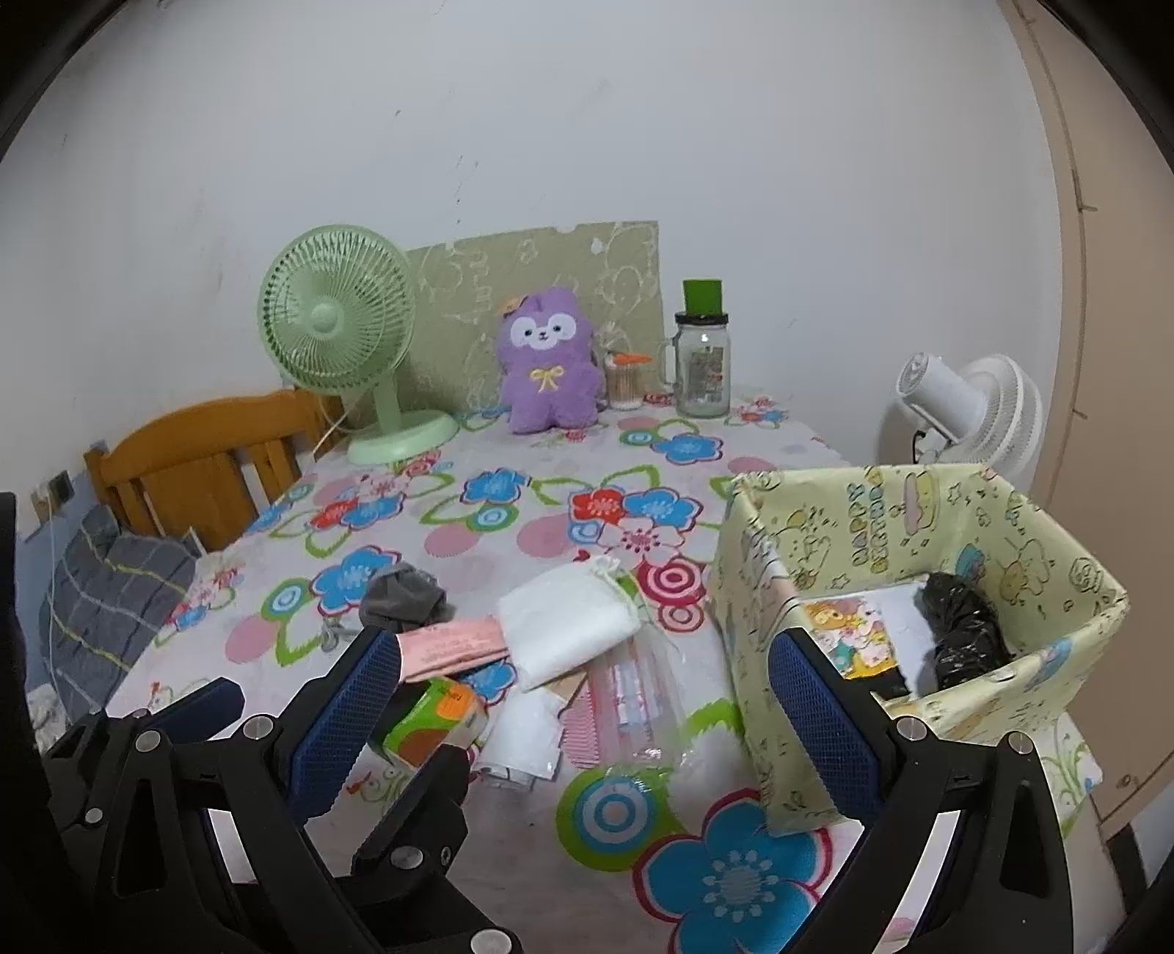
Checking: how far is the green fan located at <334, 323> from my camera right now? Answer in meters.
I'd say 0.433 m.

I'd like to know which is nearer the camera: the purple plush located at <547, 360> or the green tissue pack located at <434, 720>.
Going with the green tissue pack.

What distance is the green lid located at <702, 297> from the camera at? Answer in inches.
20.6 in or so.

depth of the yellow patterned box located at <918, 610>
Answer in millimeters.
Around 230 mm.

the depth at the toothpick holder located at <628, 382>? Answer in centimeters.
Its depth is about 63.2 cm.

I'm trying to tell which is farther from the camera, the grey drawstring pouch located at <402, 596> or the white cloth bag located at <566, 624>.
Probably the grey drawstring pouch.

